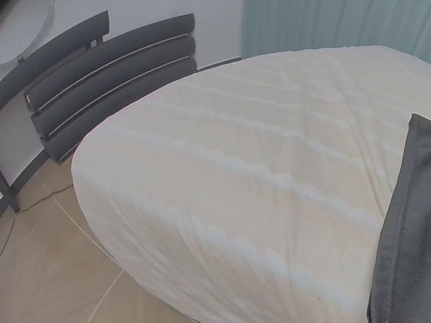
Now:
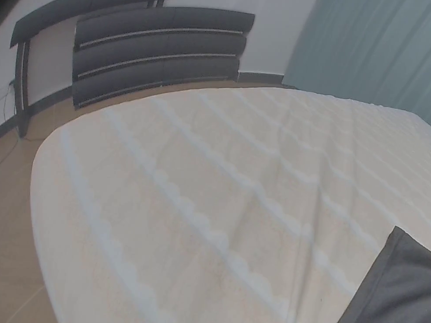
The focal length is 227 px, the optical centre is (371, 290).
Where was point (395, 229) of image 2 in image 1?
[413, 115]
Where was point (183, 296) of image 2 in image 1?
[289, 164]
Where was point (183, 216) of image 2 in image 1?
[260, 129]
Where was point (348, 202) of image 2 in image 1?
[370, 107]
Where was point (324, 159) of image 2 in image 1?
[336, 86]
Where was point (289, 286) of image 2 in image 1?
[358, 152]
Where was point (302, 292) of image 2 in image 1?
[368, 154]
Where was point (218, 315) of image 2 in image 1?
[319, 169]
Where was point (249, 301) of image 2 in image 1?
[336, 161]
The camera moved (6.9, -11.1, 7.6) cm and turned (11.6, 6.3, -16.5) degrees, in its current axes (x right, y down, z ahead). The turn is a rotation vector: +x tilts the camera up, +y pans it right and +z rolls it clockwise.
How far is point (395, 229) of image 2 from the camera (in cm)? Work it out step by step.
In image 1: (413, 115)
Lens distortion: too large to triangulate
Depth by eye ≈ 31.2 cm
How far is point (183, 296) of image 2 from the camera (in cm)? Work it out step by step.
In image 1: (289, 164)
Lens distortion: too large to triangulate
Depth by eye ≈ 14.1 cm
